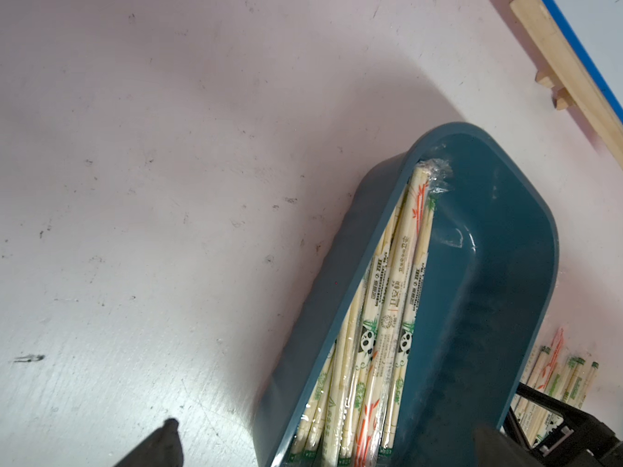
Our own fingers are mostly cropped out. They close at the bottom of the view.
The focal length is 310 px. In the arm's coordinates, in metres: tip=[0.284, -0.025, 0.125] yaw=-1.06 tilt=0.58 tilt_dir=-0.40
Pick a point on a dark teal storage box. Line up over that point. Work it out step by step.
Dark teal storage box: at (490, 280)
Spot straight below the gripper: (241, 337)
Offset right in the image ≈ 0.207 m
Offset up in the image ≈ 0.020 m
Image right, in the arm's axes = (cos(yaw), sin(yaw)) = (cos(-1.06), sin(-1.06)) = (0.489, -0.872)
Image up, in the arm's axes = (-sin(yaw), cos(yaw)) = (0.872, 0.489)
Move = offset right × image right + offset up × image up = 0.207 × (0.489, -0.872) + 0.020 × (0.872, 0.489) = (0.119, -0.171) m
Goal = tip + move = (0.284, -0.025) + (0.119, -0.171) = (0.403, -0.196) m
Distance to move = √(0.119² + (-0.171)²) = 0.208 m
Lined up already (within 0.02 m)? 0.208 ≥ 0.02, so no
